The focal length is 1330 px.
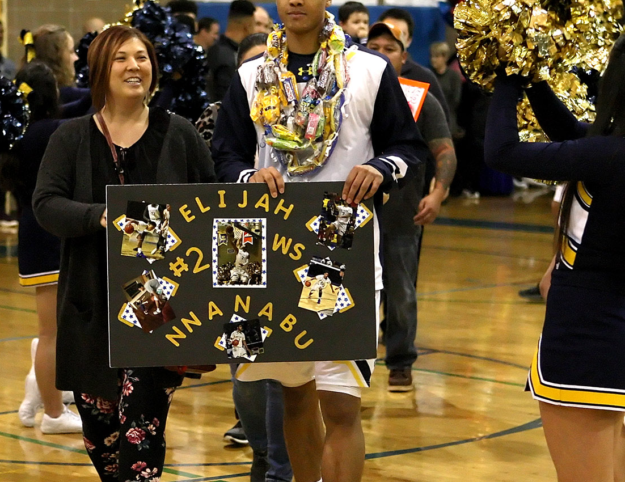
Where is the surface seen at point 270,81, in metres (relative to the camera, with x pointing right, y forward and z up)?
(-0.12, 3.66, 0.44)

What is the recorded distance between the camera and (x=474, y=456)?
16.8 feet

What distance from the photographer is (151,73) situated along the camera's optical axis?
12.6ft

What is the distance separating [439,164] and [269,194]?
9.39 feet

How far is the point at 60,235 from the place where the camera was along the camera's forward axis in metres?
3.68

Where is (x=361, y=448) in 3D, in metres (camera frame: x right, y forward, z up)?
(0.13, 3.65, -0.57)

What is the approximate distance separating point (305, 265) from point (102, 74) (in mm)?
854

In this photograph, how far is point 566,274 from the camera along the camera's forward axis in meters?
3.00

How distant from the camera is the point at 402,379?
249 inches

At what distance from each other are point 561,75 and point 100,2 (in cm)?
1112

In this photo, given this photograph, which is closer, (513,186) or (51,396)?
(51,396)

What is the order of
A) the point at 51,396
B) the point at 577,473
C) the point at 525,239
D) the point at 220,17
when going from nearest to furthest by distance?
the point at 577,473, the point at 51,396, the point at 525,239, the point at 220,17

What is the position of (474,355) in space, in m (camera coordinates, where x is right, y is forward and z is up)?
(0.86, 7.09, -0.61)

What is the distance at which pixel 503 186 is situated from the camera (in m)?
16.2

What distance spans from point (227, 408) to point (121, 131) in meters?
2.41

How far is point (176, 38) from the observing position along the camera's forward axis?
520 centimetres

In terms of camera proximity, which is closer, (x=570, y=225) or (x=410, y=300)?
(x=570, y=225)

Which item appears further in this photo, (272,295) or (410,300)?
(410,300)

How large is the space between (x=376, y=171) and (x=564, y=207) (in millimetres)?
601

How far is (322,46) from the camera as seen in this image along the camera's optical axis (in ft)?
12.0

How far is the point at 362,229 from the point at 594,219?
0.73 meters

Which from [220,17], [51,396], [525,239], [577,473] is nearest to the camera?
[577,473]

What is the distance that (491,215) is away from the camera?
45.8ft
